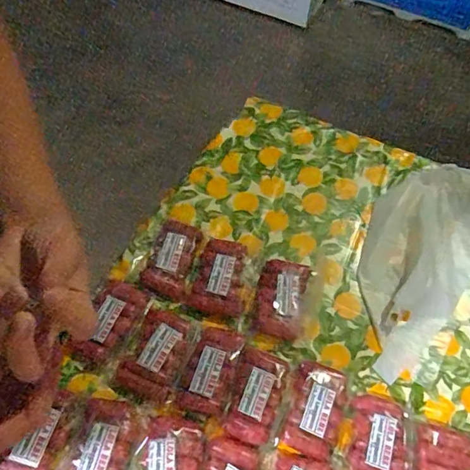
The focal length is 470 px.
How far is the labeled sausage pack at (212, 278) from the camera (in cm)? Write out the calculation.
Edges: (216, 238), (216, 317)
Actual size ≈ 13.3 cm
Size in pixels = 317 − 238 = 79 px
Distance = focal length × actual size / size in pixels = 470 × 13.3 / 79 = 79.1 cm
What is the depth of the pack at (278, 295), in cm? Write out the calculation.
Edges: (288, 261), (273, 337)
Actual size ≈ 12.9 cm
Size in pixels = √((288 − 273)² + (337 − 261)²) = 77 px
Distance = focal length × actual size / size in pixels = 470 × 12.9 / 77 = 78.7 cm
